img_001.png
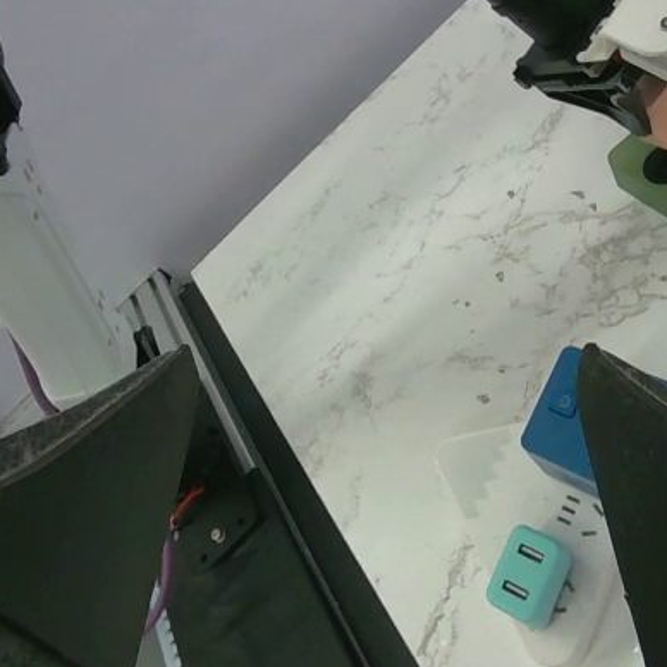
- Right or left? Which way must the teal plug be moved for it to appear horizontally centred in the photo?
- Left.
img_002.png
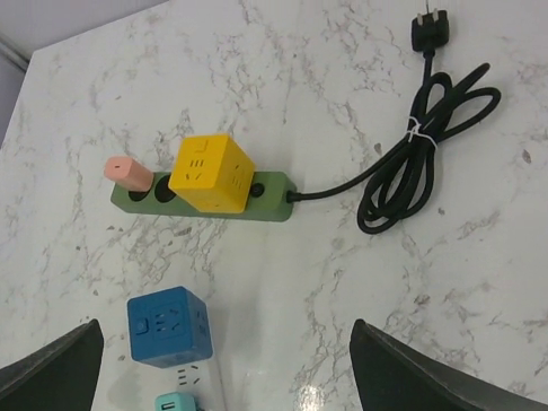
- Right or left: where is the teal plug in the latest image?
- Left.
